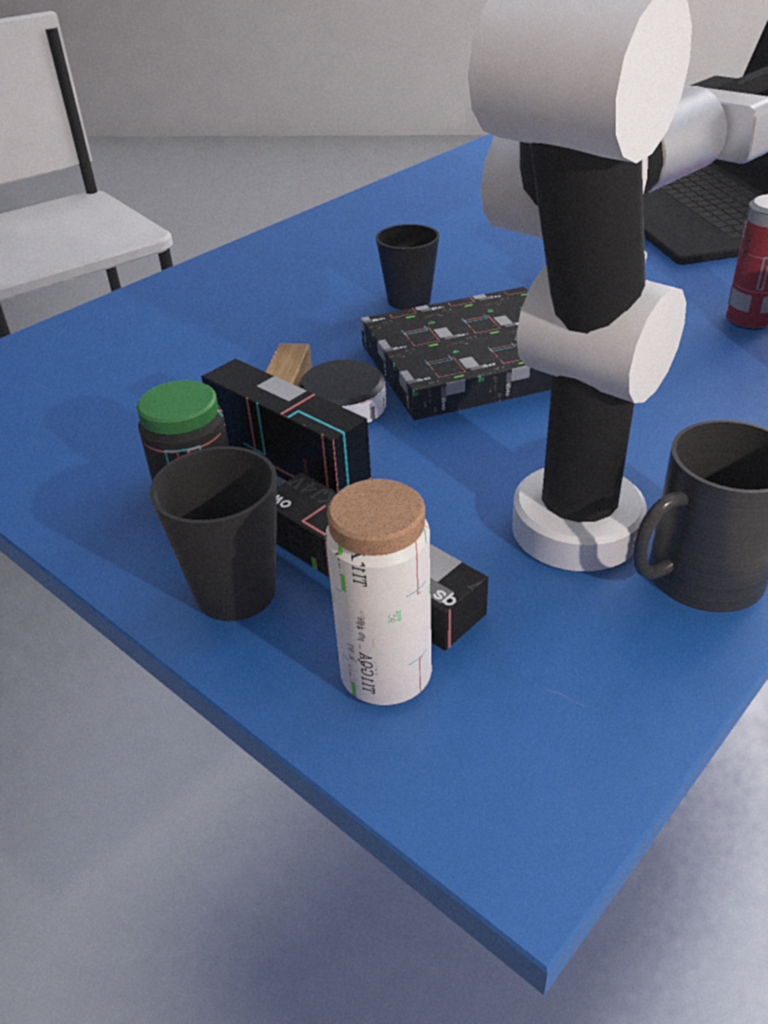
Prompt: Guess how far the mug at <710, 519> is from the lens.
a: 60.3 cm
b: 29.6 cm
Response: a

Prompt: what depth is the point at <704, 415> at
a: 85.3 cm
b: 60.4 cm
c: 170.0 cm
d: 120.4 cm
Response: a

Prompt: what is the distance from camera to the box at <291, 426> minus the distance to the cup at <225, 546>
a: 12.4 cm
b: 24.5 cm
Response: a

Prompt: Compared with the can at <348, 386>, is the point at <398, 71> closer to the camera?
a: Yes
b: No
Response: b

Prompt: Can you tell how far the point at <189, 414> is from the camera?
a: 11.2 cm
b: 38.4 cm
c: 70.9 cm
d: 20.8 cm
Response: c

Prompt: What's the depth to the point at <635, 679>?
a: 112.2 cm
b: 60.5 cm
Response: b

Prompt: Need to know how much deeper the point at <120, 919> is than the point at <239, 506>.
a: 225.2 cm
b: 110.1 cm
c: 460.9 cm
d: 53.8 cm
Response: d

